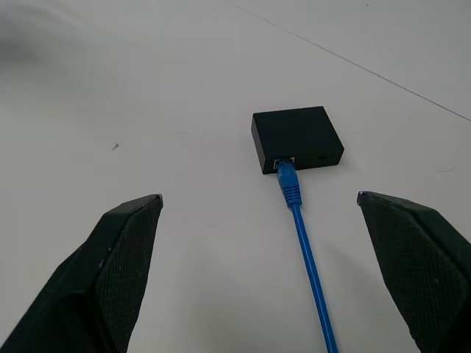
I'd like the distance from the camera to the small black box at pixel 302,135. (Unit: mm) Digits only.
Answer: 199
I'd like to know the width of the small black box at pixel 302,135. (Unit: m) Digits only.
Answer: 0.057
